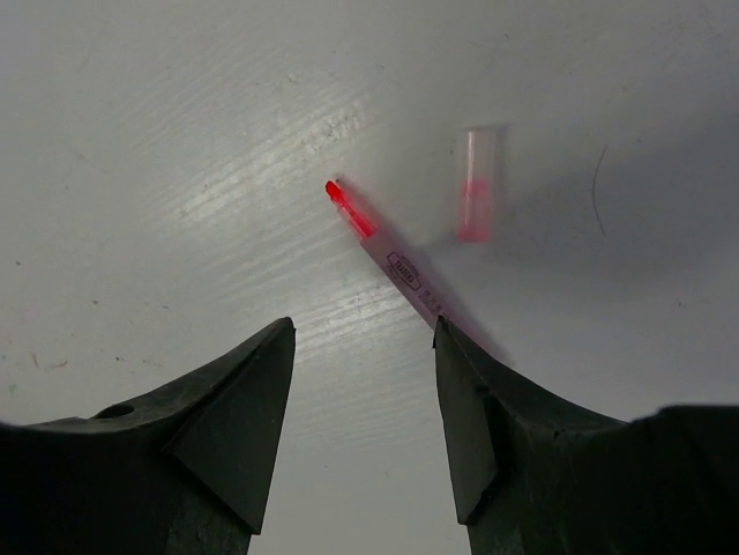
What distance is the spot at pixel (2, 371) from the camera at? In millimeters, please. Roughly 256mm.
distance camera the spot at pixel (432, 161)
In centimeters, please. Roughly 16.7cm.
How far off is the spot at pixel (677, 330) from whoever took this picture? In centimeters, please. Roughly 16.8cm.
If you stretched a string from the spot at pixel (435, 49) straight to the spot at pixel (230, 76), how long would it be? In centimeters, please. Roughly 7.8cm.
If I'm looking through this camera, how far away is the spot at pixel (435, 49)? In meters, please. Roughly 0.154m.
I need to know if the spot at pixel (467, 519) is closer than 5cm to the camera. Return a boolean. False
